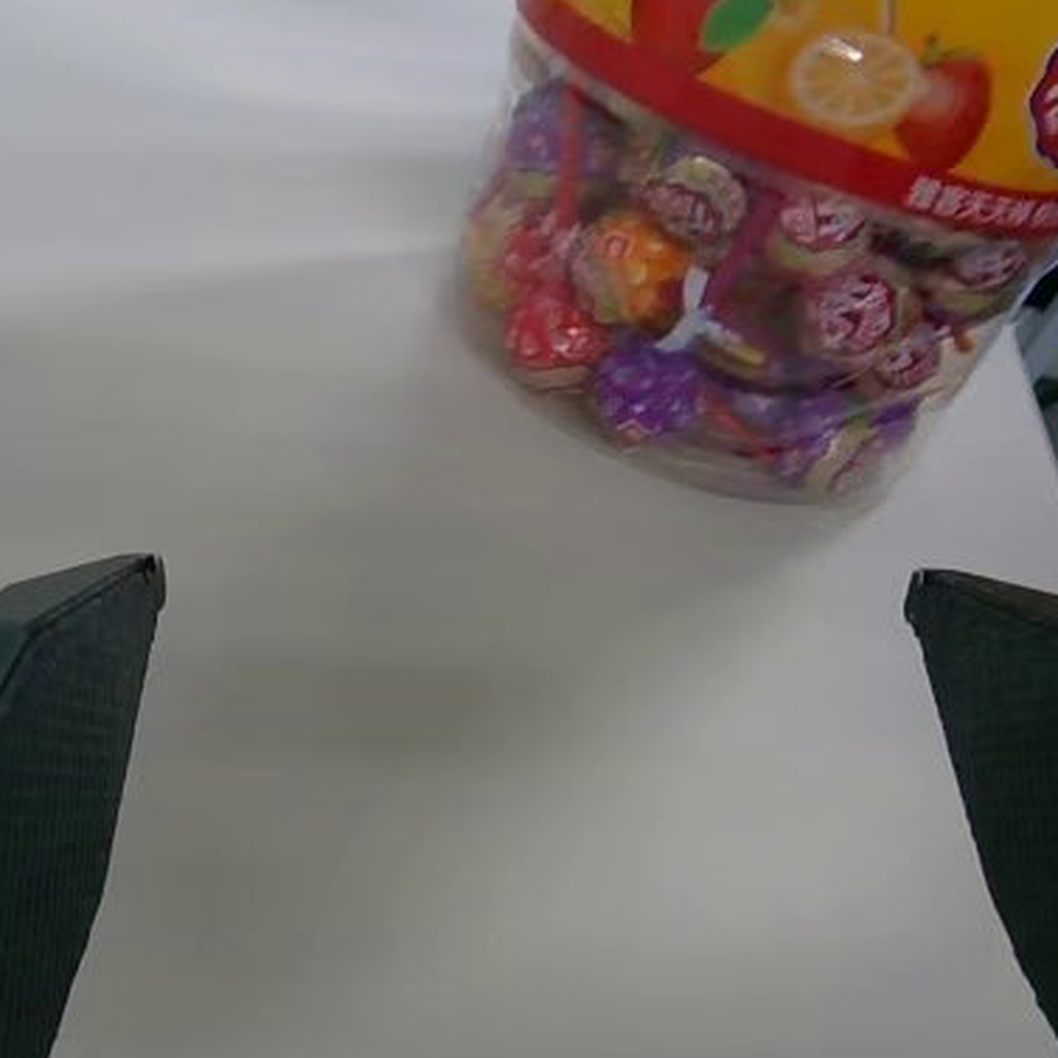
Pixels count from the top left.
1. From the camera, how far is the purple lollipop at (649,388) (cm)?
24.3 centimeters, roughly.
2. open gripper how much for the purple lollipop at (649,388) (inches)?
The purple lollipop at (649,388): about 0.9 inches.
